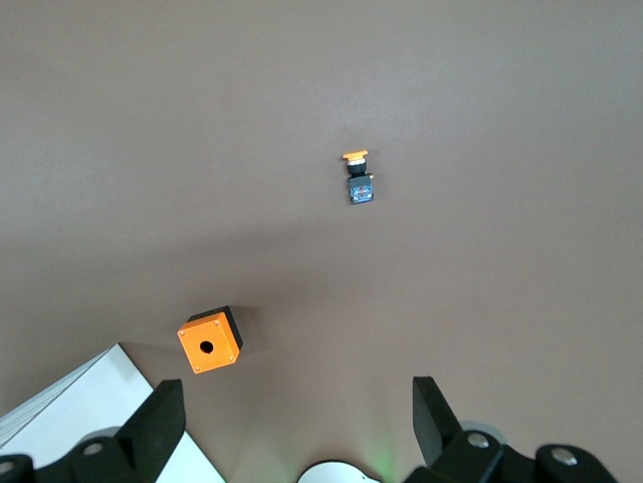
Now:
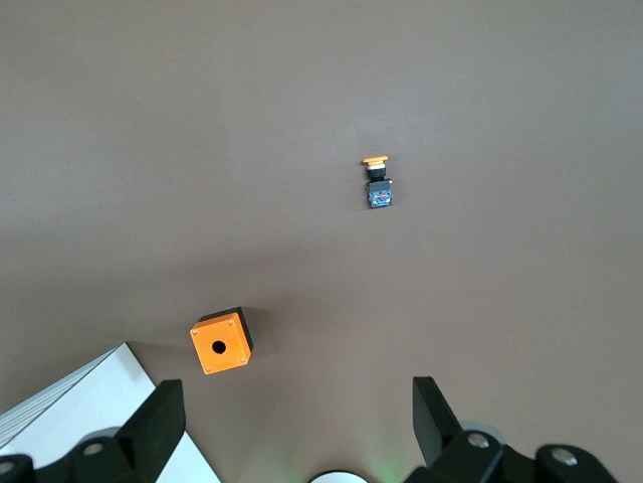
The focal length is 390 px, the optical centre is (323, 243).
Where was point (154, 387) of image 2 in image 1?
[151, 387]
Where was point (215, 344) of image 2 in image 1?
[203, 344]
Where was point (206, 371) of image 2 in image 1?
[195, 371]
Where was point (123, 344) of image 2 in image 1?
[115, 346]
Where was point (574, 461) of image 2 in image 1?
on the gripper
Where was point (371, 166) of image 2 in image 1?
[351, 162]
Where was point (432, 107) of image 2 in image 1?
[412, 97]
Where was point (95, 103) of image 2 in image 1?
[72, 109]
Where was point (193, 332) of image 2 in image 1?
[180, 333]
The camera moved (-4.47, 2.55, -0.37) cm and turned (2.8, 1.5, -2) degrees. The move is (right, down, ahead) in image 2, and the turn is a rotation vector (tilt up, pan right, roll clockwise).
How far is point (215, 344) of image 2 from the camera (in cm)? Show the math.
In image 1: (203, 344)
Lens distortion: small
Without the rotation = (203, 344) rotated by (-2.8, -1.5, 2) degrees = (186, 361)
Parallax in x = 186 - 215 = -29 px
Pixels from centre = 186 - 323 = -137 px
Depth = (focal length * move right - pixels from centre * move ahead) / parallax = (390 * (-4.47) - (-137) * (-0.37)) / (-29) = (-1743.3 - 50.69) / (-29) = -1793.99 / (-29) = 61.9 cm
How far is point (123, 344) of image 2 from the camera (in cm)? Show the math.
In image 1: (115, 346)
Lens distortion: small
Without the rotation = (115, 346) rotated by (-2.8, -1.5, 2) degrees = (95, 361)
Parallax in x = 95 - 123 = -28 px
Pixels from centre = 95 - 323 = -228 px
Depth = (focal length * move right - pixels from centre * move ahead) / parallax = (390 * (-4.47) - (-228) * (-0.37)) / (-28) = (-1743.3 - 84.36) / (-28) = -1827.66 / (-28) = 65.3 cm
